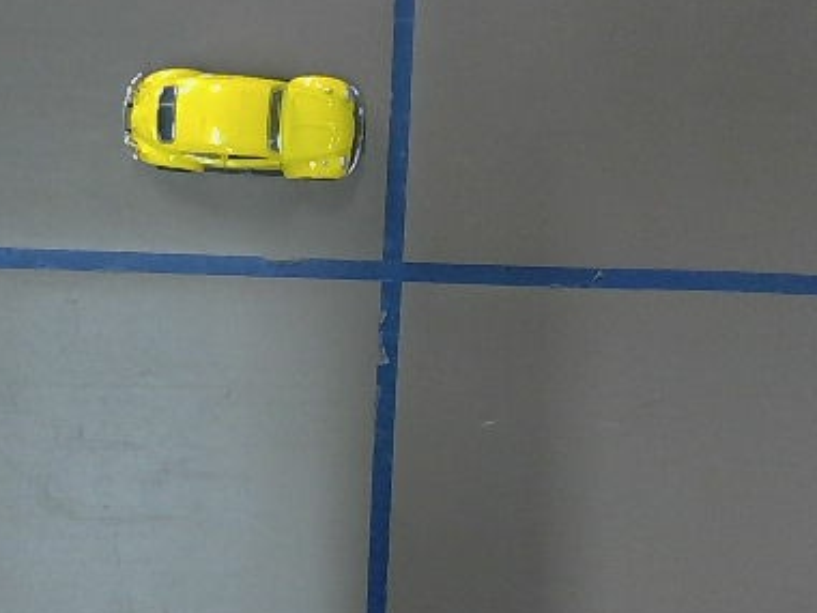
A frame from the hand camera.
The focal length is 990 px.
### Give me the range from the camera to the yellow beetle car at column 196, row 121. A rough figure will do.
Looks like 18 inches.

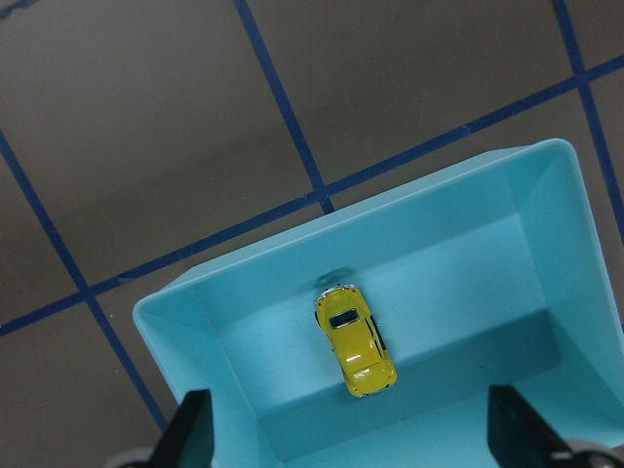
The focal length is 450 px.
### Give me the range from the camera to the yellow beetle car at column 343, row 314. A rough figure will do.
Looks like 15 inches.

